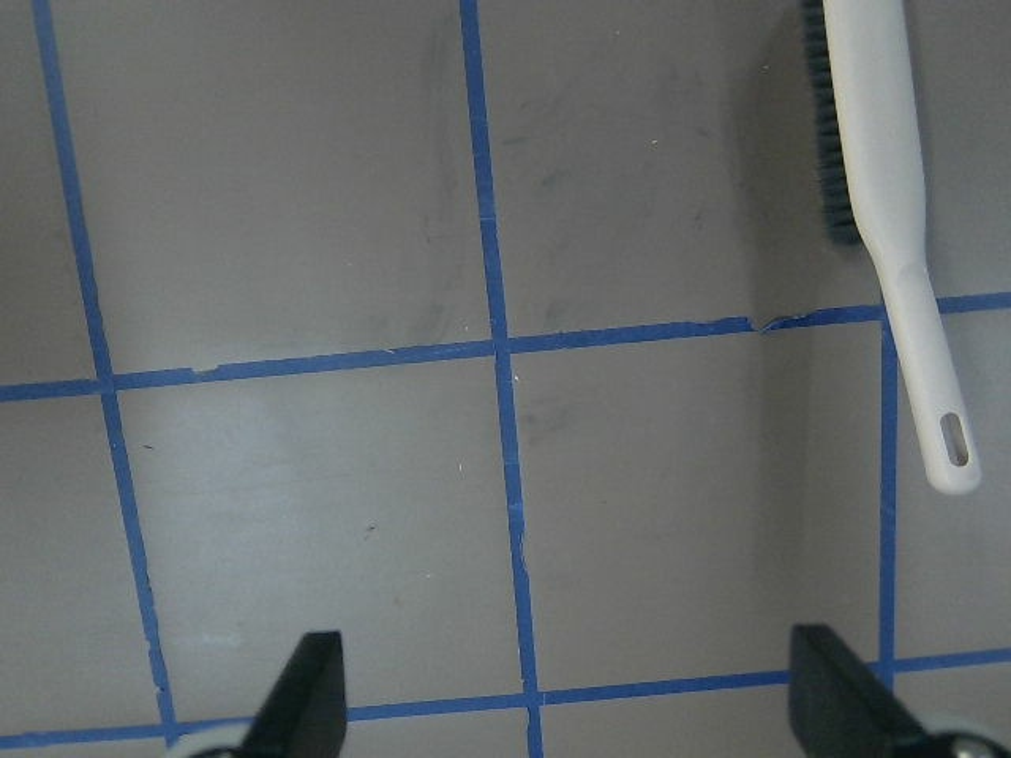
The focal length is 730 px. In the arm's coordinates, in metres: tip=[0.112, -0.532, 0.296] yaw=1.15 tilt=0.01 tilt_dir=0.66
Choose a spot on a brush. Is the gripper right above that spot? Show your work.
Brush: pixel (855, 38)
Going straight down, the gripper lands at: (526, 422)
Offset right in the image ≈ 0.170 m
Offset up in the image ≈ 0.203 m
Image right, in the arm's axes = (cos(yaw), sin(yaw)) = (cos(1.15), sin(1.15)) = (0.408, 0.913)
Image up, in the arm's axes = (-sin(yaw), cos(yaw)) = (-0.913, 0.408)
Move = offset right × image right + offset up × image up = 0.170 × (0.408, 0.913) + 0.203 × (-0.913, 0.408) = (-0.116, 0.238) m
Goal = tip + move = (0.112, -0.532) + (-0.116, 0.238) = (-0.004, -0.294) m
Distance to move = √((-0.116)² + 0.238²) = 0.265 m
Lined up (within 0.02 m)? 0.265 ≥ 0.02, so no
